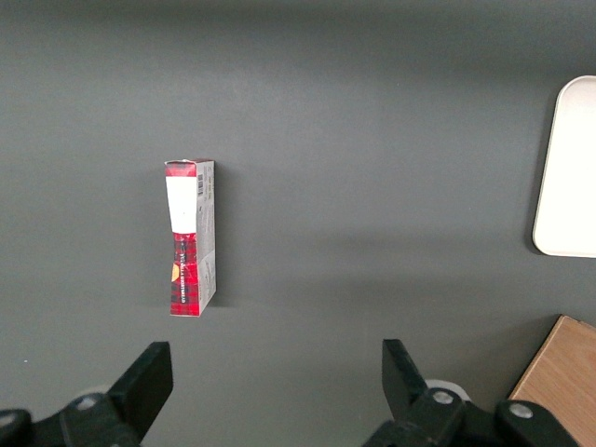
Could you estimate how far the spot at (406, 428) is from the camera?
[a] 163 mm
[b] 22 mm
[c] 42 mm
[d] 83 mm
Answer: [d]
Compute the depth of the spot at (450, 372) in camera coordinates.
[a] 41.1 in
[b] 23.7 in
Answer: [b]
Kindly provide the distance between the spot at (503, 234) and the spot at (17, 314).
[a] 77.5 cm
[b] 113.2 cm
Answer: [a]
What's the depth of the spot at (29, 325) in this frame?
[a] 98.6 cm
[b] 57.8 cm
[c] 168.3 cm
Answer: [b]
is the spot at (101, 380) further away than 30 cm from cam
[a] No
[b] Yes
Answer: [b]
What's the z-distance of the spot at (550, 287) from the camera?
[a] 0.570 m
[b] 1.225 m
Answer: [a]
